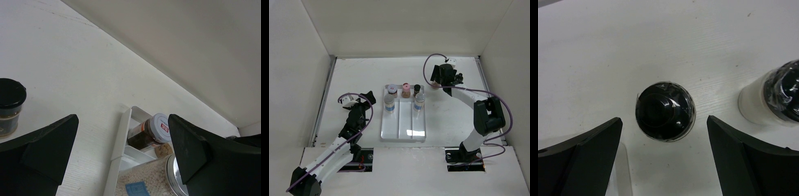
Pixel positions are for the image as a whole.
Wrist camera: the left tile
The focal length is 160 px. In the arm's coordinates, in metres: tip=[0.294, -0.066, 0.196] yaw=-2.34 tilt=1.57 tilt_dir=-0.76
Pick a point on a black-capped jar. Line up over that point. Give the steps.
Black-capped jar: at (10, 105)
Spot straight below the gripper: (60, 167)
Error right in the image ≈ -0.094 m
Error up in the image ≈ 0.024 m
Image right, in the arm's axes = (cos(yaw), sin(yaw)) = (cos(-2.34), sin(-2.34)) = (-0.696, -0.718)
Image up, in the arm's axes = (-sin(yaw), cos(yaw)) = (0.718, -0.696)
Move = error right × image right + error up × image up = -0.094 × (-0.696, -0.718) + 0.024 × (0.718, -0.696) = (0.083, 0.051) m
Goal = tip + move = (0.294, -0.066) + (0.083, 0.051) = (0.377, -0.015) m
Distance to move = √(0.083² + 0.051²) = 0.097 m
Lined up already (within 0.02 m)? 0.097 ≥ 0.02, so no
